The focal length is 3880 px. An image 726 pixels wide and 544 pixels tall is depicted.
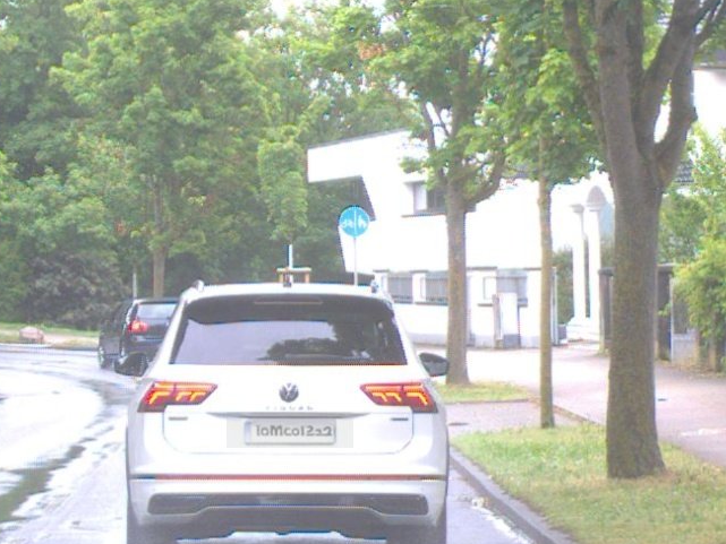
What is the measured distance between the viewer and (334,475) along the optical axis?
20.7 meters

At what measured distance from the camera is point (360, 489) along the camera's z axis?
2063cm

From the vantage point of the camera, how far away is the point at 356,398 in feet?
67.9

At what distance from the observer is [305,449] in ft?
67.8

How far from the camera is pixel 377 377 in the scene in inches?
816

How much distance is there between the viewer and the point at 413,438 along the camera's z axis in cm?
2075

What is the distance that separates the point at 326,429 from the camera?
815 inches

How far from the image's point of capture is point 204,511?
20638mm
